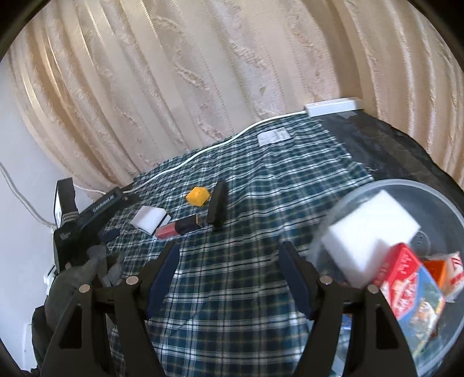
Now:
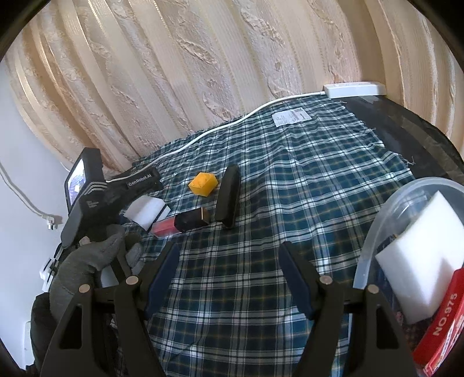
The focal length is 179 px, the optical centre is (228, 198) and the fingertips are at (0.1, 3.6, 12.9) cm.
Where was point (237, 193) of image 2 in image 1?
[225, 202]
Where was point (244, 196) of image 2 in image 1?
[230, 205]
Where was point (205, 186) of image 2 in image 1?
[199, 198]
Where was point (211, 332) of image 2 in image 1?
[204, 308]
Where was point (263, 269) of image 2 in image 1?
[242, 257]
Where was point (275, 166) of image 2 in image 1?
[256, 180]
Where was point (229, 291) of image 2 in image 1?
[217, 276]
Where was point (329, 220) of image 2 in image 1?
[295, 220]
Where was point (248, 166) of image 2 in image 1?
[234, 181]
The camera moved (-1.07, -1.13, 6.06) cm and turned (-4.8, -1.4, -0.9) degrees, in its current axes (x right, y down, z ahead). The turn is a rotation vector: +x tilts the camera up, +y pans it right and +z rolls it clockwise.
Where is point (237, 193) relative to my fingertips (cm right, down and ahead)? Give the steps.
In image 1: (225, 202)
Lens distortion: small
Without the rotation = (225, 202) rotated by (4.8, 1.4, 0.9) degrees = (229, 187)
Shift in x = 229 − 237 = -8 px, too small to triangulate
Depth by eye ≈ 24.2 cm
Right of the camera = (x − centre x) × depth / focal length = (237 − 228) × 24.2 / 179 = 1.2 cm
Down from the camera = (y − centre y) × depth / focal length = (193 − 198) × 24.2 / 179 = -0.7 cm
From the fingertips = (right, down, depth) − fingertips = (1.2, -0.7, 24.2) − (0.1, 3.6, 12.9) = (1.1, -4.3, 11.3) cm
Is that point where the fingertips would close? no
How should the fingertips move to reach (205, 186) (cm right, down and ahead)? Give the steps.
In image 1: (199, 198)
Lens distortion: small
Without the rotation = (199, 198) rotated by (4.8, 1.4, 0.9) degrees = (203, 183)
Shift in y = 183 − 186 = -3 px, too small to triangulate
Depth by eye ≈ 26.3 cm
Right of the camera = (x − centre x) × depth / focal length = (205 − 228) × 26.3 / 179 = -3.4 cm
Down from the camera = (y − centre y) × depth / focal length = (186 − 198) × 26.3 / 179 = -1.8 cm
From the fingertips = (right, down, depth) − fingertips = (-3.4, -1.8, 26.3) − (0.1, 3.6, 12.9) = (-3.5, -5.4, 13.4) cm
Is that point where the fingertips would close? no
